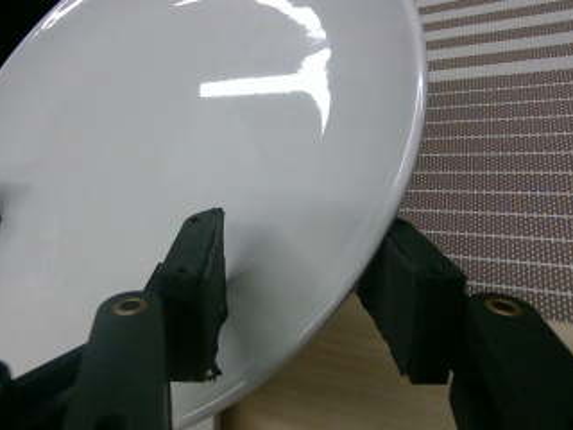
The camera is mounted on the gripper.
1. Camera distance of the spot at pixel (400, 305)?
3.1 in
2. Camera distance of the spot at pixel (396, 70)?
3.8 in
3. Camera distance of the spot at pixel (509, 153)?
8.4 in
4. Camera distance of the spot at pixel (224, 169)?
5.0 in
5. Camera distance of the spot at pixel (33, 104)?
6.8 in
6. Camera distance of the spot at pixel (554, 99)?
8.9 in
